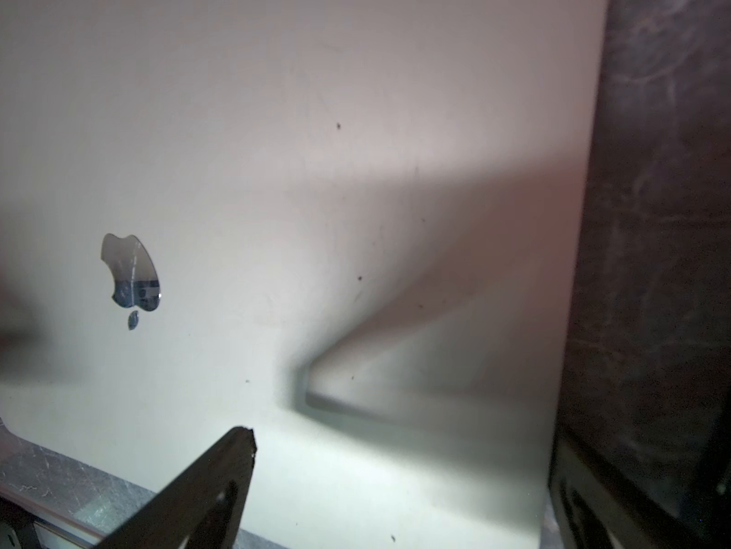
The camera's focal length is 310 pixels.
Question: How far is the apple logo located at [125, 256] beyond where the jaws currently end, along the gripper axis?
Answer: Approximately 48 mm

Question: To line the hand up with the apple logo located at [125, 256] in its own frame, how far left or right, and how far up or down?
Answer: 108 mm left and 37 mm up

